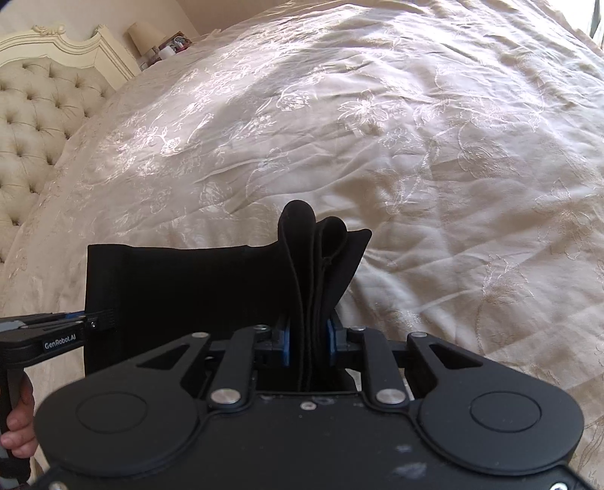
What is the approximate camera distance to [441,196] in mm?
236

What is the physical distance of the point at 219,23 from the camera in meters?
1.75

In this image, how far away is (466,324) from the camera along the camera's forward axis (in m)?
0.18

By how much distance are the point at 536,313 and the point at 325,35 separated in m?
0.69

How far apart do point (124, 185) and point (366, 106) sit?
0.52 metres

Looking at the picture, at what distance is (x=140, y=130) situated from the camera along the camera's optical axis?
662 millimetres

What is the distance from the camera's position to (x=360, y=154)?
293mm

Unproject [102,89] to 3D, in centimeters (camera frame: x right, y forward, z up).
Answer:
(-116.1, 100.8, 83.4)

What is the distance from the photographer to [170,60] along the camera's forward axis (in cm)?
95.6

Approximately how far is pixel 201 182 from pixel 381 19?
0.58 meters

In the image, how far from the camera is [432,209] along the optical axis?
9.19 inches

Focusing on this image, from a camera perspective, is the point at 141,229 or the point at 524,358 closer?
the point at 524,358

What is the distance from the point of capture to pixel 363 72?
0.38 metres

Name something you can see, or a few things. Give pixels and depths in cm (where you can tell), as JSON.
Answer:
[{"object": "lamp", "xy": [145, 38], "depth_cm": 120.3}, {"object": "tufted headboard", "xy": [34, 124]}, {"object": "embroidered bedspread", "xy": [415, 132], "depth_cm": 28.2}, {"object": "pants", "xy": [188, 290]}]

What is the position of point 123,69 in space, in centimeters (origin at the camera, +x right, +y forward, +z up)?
(-116.2, 113.9, 105.6)

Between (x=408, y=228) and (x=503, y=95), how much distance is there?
0.26 meters

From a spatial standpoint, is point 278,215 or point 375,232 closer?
point 375,232

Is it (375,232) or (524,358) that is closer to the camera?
(524,358)
